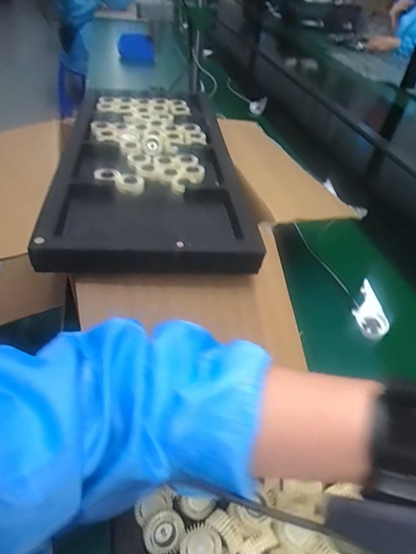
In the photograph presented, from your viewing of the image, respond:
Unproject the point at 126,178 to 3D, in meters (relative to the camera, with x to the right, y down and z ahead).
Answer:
(-0.107, -0.130, 0.499)

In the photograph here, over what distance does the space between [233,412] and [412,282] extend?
8.689ft

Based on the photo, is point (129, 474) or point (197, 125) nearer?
point (129, 474)

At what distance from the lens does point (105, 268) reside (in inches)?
14.69

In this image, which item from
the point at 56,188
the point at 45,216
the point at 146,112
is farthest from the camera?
the point at 146,112

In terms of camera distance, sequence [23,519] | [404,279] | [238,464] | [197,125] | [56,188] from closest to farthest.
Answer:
[23,519] → [238,464] → [56,188] → [197,125] → [404,279]

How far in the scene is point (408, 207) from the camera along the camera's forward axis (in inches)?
89.57

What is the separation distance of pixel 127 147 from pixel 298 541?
21.60 inches

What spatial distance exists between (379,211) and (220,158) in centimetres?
215.3

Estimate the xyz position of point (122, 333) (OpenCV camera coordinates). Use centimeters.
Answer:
(-5.4, 3.5, 23.8)

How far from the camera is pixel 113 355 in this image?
0.230m

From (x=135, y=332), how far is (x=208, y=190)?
0.923 ft

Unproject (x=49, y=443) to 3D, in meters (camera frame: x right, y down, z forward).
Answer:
(-0.080, 0.084, 0.191)

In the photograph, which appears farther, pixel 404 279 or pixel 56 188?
pixel 404 279

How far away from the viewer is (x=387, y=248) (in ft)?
8.191

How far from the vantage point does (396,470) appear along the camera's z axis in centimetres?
19.9

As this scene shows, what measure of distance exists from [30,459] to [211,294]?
26.0 cm

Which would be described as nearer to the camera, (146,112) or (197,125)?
(197,125)

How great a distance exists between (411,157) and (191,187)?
1982 mm

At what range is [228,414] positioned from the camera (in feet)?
0.711

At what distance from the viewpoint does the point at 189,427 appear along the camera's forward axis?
22.3 centimetres

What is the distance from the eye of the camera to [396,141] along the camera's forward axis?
1981 mm

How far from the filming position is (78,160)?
0.519 m
